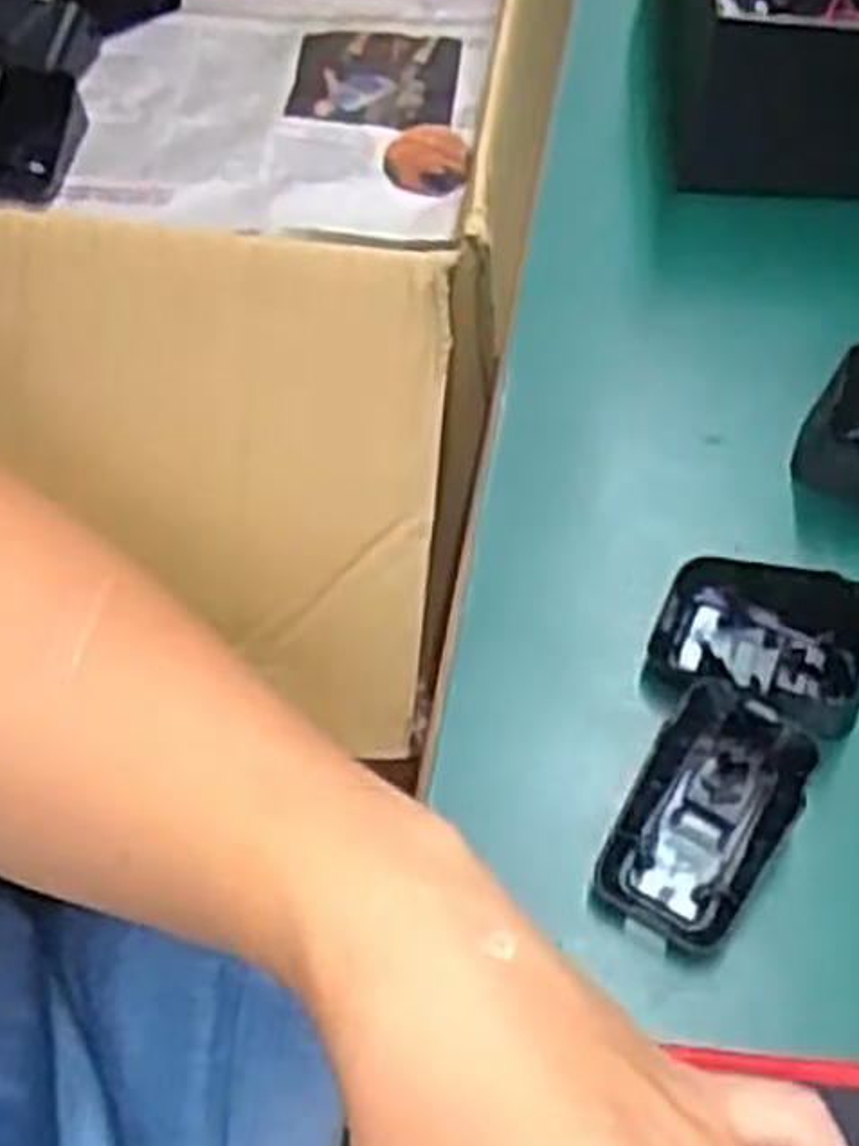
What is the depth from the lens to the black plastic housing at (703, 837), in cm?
42.5
